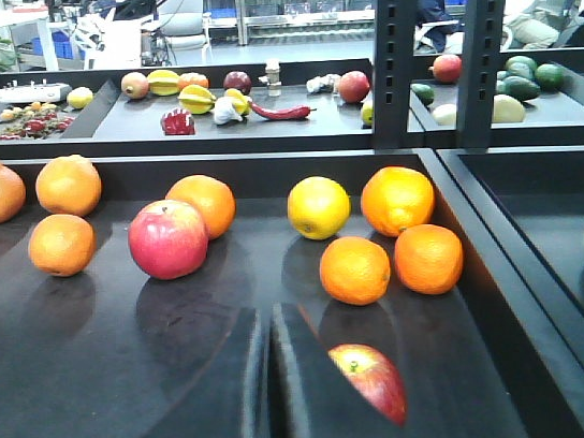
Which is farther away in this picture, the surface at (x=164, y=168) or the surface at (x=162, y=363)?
The surface at (x=164, y=168).
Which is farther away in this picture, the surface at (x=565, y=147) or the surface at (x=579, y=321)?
The surface at (x=565, y=147).
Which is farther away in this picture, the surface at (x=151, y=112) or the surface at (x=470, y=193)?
The surface at (x=151, y=112).
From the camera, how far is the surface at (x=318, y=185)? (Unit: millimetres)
About 700 millimeters.
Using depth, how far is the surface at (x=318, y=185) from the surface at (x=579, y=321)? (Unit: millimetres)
About 346 millimeters.
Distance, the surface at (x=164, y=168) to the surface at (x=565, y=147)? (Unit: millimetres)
About 618 millimeters.
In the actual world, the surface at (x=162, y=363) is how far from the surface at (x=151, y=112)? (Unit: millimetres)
About 1025 millimeters.
